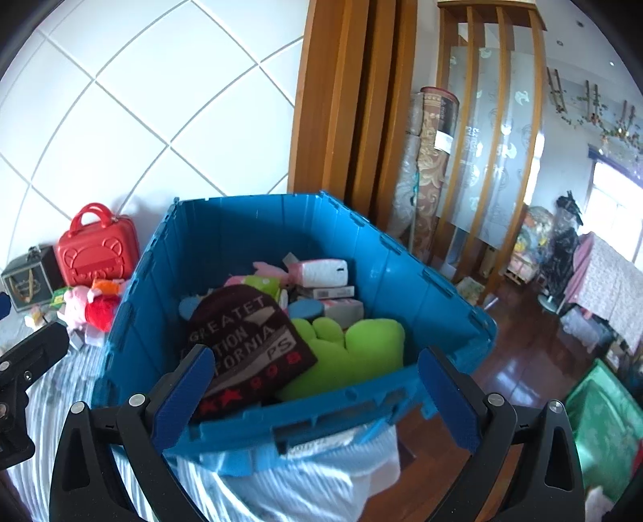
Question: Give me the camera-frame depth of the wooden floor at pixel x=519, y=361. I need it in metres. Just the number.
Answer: 1.610

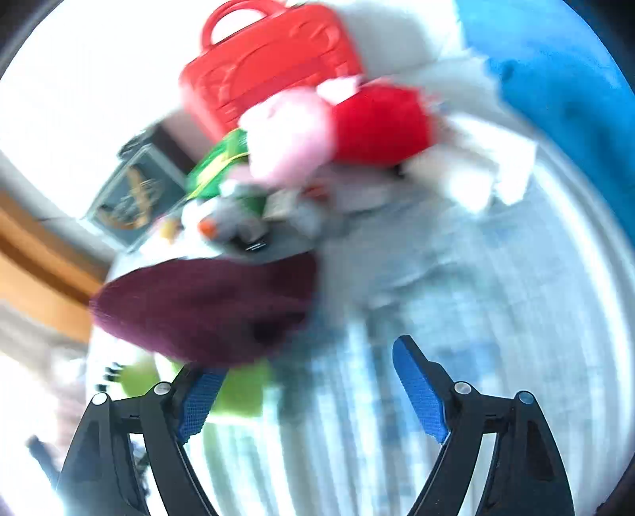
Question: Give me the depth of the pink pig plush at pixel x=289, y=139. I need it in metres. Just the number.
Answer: 0.207

